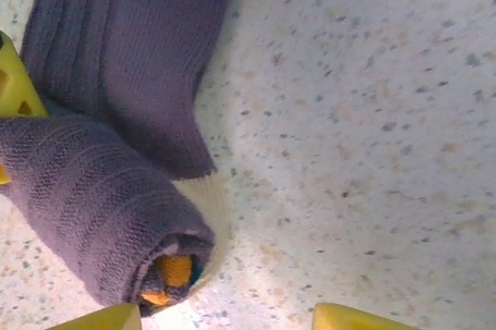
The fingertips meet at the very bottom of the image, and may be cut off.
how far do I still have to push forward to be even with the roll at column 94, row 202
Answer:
35 mm
